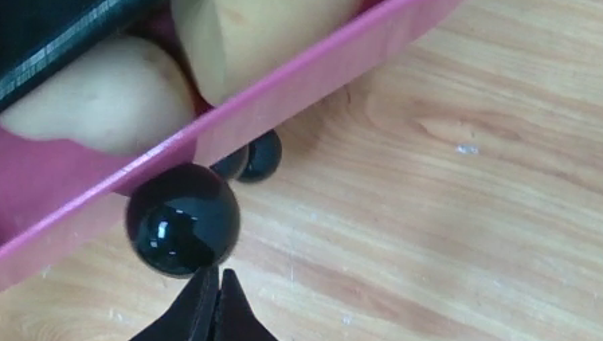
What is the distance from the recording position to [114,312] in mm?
317

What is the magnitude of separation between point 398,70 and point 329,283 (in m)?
0.112

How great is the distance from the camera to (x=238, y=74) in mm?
132

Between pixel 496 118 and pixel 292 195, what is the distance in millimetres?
104

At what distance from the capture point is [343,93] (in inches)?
11.62

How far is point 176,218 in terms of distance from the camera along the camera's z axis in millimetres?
142

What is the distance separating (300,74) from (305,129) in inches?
6.11

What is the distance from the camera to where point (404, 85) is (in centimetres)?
29.0

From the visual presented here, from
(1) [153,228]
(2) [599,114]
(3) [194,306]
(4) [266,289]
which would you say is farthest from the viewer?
(4) [266,289]

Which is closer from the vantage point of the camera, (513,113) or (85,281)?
(513,113)

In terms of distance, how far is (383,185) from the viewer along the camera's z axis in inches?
11.53

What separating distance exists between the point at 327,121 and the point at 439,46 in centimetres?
6.4

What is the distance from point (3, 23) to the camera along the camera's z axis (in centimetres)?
12.2

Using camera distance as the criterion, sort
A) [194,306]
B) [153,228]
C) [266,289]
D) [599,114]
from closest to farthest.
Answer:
1. [194,306]
2. [153,228]
3. [599,114]
4. [266,289]

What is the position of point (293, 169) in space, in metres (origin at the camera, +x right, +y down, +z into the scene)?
(-0.005, 0.000, 0.300)

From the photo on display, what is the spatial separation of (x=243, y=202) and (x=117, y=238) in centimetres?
7.7

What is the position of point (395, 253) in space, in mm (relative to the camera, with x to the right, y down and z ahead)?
(46, 41, 292)

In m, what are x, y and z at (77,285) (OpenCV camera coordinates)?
(-0.131, 0.067, 0.321)

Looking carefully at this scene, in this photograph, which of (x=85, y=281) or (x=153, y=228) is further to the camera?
(x=85, y=281)

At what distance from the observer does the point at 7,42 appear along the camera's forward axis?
12.2cm

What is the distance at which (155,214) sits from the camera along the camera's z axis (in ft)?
0.469

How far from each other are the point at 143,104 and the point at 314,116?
163mm
